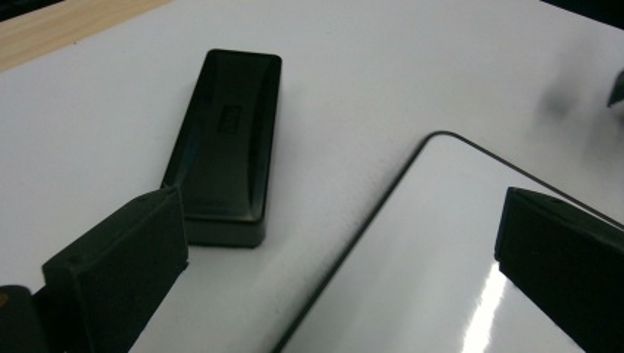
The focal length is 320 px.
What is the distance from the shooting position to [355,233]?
175 mm

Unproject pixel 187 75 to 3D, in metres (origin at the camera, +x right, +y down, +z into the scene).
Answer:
(-0.091, -0.074, 0.233)

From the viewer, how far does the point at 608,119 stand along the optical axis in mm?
262

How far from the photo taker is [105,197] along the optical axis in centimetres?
17.2

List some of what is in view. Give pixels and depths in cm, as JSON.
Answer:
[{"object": "eraser", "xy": [224, 147], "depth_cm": 16.2}, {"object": "whiteboard", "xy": [442, 243], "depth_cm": 17.3}]

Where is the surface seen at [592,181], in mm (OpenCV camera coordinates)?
(194, 3, 219)

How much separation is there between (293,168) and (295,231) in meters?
0.04

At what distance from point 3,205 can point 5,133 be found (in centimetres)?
5.3

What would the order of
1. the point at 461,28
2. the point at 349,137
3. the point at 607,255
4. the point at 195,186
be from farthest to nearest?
the point at 461,28, the point at 349,137, the point at 195,186, the point at 607,255

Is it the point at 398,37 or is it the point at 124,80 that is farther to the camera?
the point at 398,37

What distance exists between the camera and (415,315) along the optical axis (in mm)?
150

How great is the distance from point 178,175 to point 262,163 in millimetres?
40

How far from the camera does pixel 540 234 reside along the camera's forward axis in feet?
0.24

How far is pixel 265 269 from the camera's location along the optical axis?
159 mm

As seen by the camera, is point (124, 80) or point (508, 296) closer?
point (508, 296)

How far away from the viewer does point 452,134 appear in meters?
0.22

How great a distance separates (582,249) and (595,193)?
0.20 metres

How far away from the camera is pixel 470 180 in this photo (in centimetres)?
20.1
